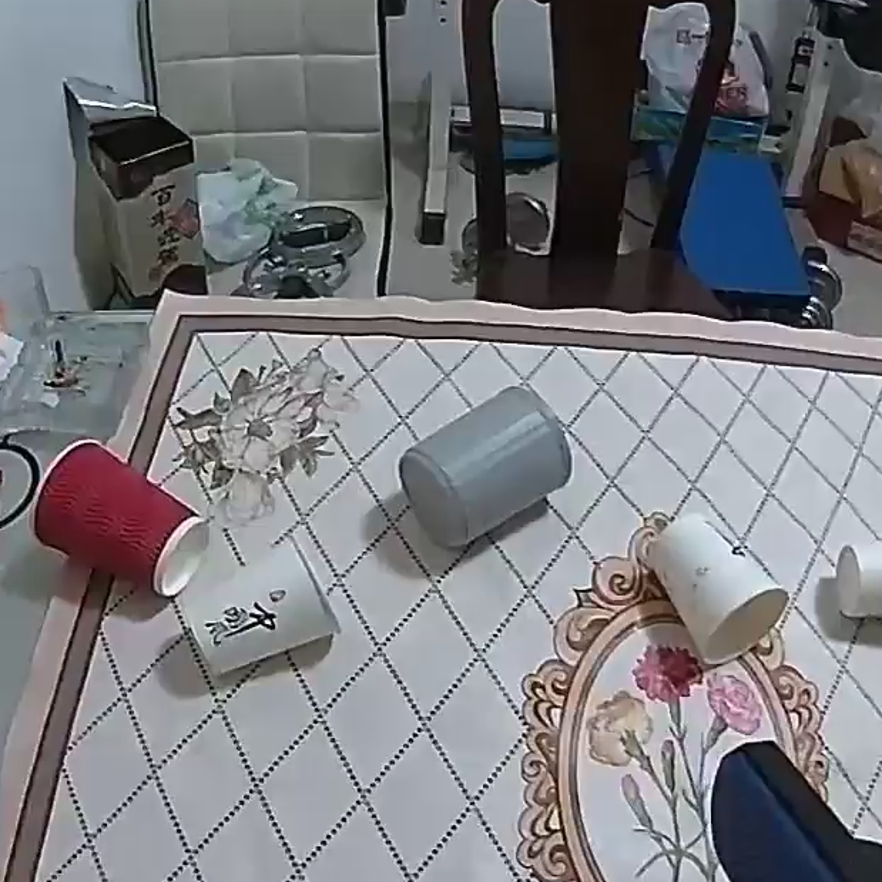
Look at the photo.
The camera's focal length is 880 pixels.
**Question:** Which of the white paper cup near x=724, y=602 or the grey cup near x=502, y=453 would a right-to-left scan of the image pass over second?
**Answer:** The grey cup.

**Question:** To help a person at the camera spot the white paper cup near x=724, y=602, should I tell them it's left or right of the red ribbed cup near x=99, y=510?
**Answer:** Right.

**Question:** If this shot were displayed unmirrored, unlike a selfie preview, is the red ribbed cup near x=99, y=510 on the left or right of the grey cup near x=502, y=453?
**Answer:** Left.

